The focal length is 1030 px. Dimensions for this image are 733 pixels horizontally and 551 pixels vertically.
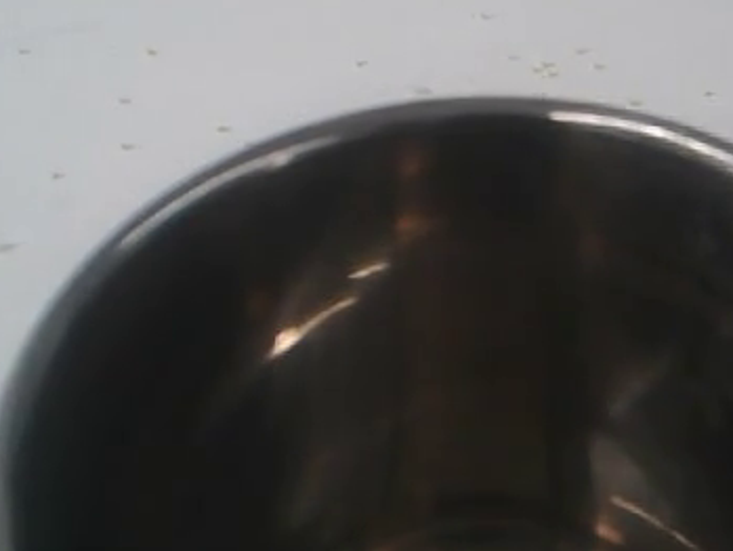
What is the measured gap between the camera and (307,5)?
254mm

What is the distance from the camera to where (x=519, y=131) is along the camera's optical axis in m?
0.102

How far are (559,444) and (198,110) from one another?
134mm

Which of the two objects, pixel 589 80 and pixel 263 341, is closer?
pixel 263 341

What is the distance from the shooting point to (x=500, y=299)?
0.372 feet

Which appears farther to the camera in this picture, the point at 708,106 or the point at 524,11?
the point at 524,11

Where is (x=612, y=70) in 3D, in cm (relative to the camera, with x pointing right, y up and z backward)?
(5.4, 4.5, -22.2)

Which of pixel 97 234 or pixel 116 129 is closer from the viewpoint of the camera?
pixel 97 234

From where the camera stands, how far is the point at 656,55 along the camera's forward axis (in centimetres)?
22.4

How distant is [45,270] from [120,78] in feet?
0.195

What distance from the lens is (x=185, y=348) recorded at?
105mm

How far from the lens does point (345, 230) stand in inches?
4.28

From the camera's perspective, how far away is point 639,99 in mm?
215

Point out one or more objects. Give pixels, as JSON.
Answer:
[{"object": "cup", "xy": [496, 467]}]

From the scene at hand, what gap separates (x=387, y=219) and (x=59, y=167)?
0.131 meters

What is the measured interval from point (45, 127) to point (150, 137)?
0.025 meters

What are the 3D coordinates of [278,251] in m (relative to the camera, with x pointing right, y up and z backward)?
(-0.009, 0.003, -0.107)

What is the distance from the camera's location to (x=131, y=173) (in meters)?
0.217
